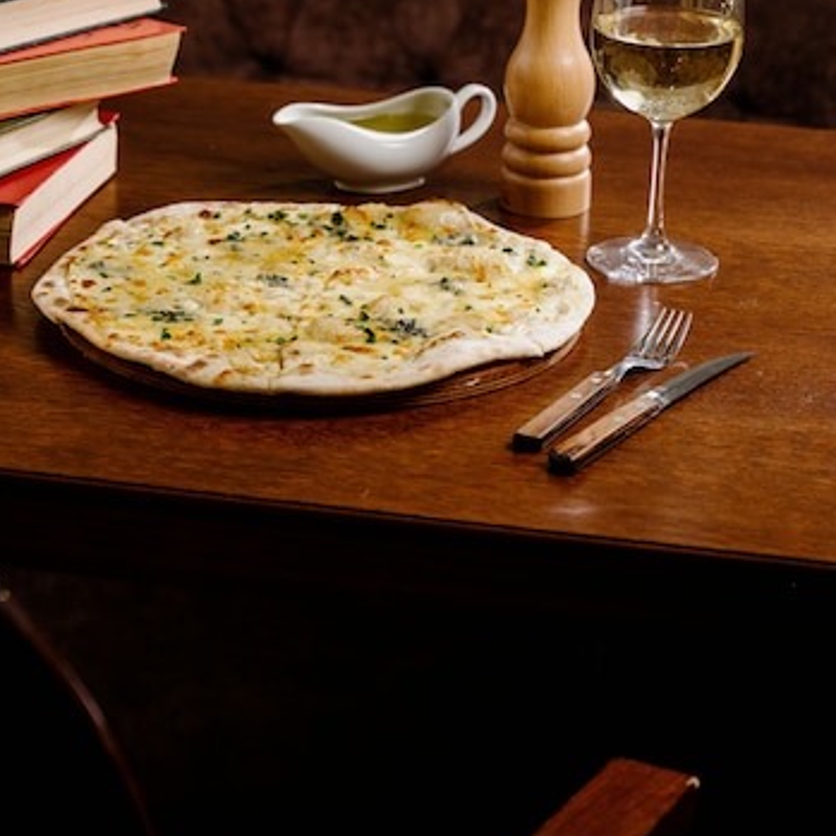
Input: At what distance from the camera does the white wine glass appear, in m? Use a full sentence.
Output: The camera sees the white wine glass at a depth of 1.69 m.
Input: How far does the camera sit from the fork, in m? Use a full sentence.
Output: The camera is separated from the fork by 1.56 m.
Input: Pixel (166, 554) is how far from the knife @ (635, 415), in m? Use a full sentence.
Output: As the crow flies, the knife @ (635, 415) to pixel (166, 554) is 0.25 m.
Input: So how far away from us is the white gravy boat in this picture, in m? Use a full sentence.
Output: The distance between the lens and the white gravy boat is 1.84 m.
